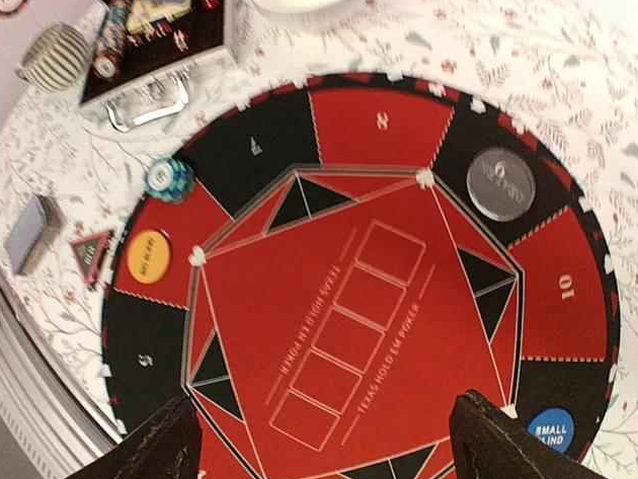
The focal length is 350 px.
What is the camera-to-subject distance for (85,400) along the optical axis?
11.61 inches

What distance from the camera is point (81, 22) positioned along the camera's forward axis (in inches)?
16.91

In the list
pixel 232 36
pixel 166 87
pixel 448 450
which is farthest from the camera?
pixel 166 87

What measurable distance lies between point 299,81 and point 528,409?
0.356 metres

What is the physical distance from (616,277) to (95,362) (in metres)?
0.499

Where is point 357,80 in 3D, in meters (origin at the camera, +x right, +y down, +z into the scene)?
(0.037, -0.150, 0.301)

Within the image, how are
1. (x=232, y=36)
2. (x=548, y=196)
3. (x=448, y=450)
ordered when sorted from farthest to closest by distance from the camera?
1. (x=232, y=36)
2. (x=548, y=196)
3. (x=448, y=450)

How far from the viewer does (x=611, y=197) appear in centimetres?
24.1

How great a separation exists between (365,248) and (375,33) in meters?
0.228

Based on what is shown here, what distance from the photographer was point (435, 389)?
234mm

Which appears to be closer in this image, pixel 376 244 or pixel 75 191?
pixel 376 244

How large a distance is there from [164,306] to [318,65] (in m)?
0.272

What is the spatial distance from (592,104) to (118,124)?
1.687ft

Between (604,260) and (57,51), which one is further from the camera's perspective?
(57,51)

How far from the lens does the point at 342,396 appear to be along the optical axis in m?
0.244

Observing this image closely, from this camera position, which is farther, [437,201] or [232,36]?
[232,36]

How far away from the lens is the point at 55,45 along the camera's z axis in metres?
0.315

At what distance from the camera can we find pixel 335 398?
24.4 cm

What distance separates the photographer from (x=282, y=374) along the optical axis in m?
0.255

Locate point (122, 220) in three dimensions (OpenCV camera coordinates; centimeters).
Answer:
(-20.0, -1.9, 31.2)

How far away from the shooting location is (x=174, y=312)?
0.279 metres

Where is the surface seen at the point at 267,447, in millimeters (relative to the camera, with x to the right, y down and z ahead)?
(-41, 167, 243)

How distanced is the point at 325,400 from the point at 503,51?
374 mm
